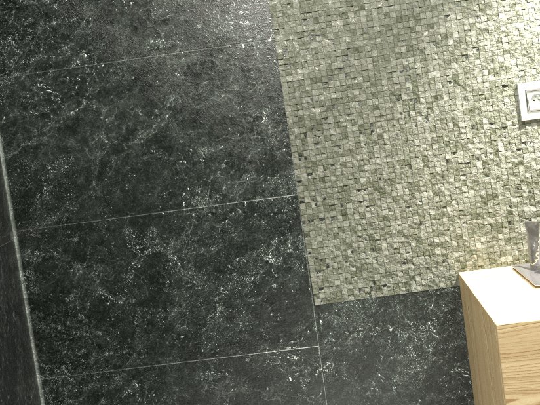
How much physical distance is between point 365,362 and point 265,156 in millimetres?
817

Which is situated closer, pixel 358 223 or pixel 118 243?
pixel 358 223

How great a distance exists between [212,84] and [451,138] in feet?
2.81

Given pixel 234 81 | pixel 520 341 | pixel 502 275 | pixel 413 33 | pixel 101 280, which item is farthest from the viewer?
pixel 101 280

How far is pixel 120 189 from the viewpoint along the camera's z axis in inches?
84.7

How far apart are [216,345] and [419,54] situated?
4.14ft

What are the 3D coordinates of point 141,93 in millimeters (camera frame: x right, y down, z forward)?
(-446, -387, 2110)

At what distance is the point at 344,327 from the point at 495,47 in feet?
3.66

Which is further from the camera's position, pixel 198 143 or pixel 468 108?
pixel 198 143

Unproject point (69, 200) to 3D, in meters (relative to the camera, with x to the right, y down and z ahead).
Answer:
(-0.71, -0.01, 2.19)

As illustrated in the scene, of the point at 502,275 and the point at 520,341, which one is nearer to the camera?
the point at 520,341

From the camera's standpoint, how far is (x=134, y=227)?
2153 mm

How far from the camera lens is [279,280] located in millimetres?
2071

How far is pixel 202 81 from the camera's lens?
207cm

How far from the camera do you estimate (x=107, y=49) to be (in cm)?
212

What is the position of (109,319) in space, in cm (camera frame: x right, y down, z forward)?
(-57, 42, 220)

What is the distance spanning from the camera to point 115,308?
2188mm

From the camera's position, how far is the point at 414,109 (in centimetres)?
194

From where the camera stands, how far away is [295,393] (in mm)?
2092

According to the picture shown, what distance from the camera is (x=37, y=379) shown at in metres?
2.25

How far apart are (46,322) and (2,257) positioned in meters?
0.42

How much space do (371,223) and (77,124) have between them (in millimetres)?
1103

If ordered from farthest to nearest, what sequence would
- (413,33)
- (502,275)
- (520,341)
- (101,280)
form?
(101,280)
(413,33)
(502,275)
(520,341)
